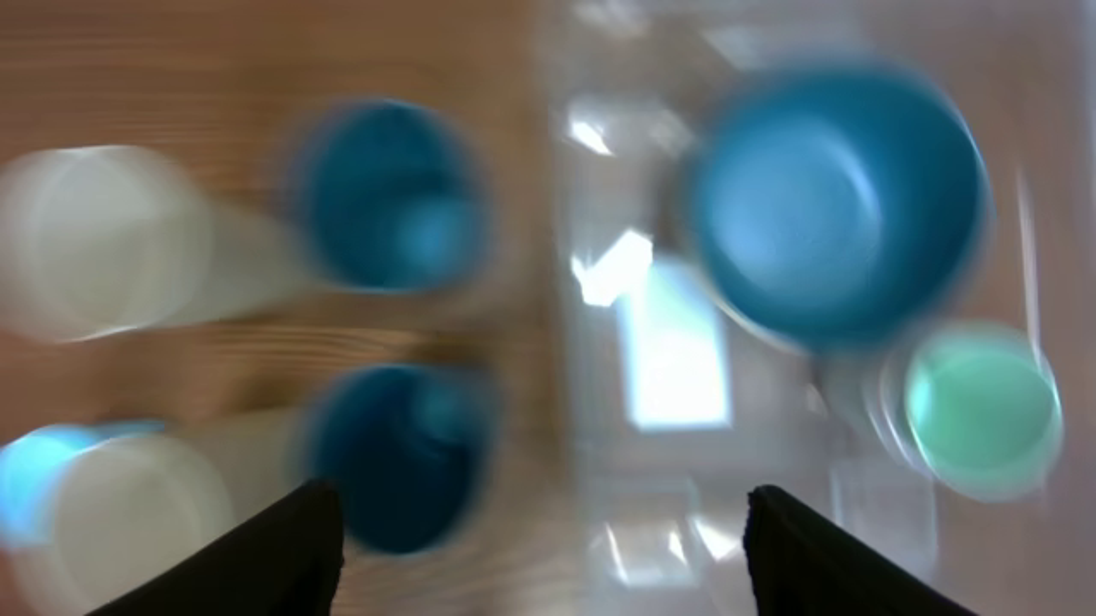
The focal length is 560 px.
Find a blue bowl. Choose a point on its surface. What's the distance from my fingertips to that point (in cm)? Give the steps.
Where the fingertips would meet: pixel (545, 506), depth ≈ 9.5 cm
Blue bowl: pixel (839, 199), depth ≈ 35.6 cm
Forward = object depth - fingertip depth = 35.6 - 9.5 = 26.1 cm
Right of the fingertips ≈ 18.7 cm
Down from the fingertips ≈ -10.5 cm
Total distance = √(forward² + right² + down²) = √(26.1² + 18.7² + (-10.5)²) = 33.8 cm
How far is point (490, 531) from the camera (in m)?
0.41
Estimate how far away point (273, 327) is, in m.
0.41
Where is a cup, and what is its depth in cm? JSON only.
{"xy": [81, 259], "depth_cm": 30.6}
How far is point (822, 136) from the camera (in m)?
0.36
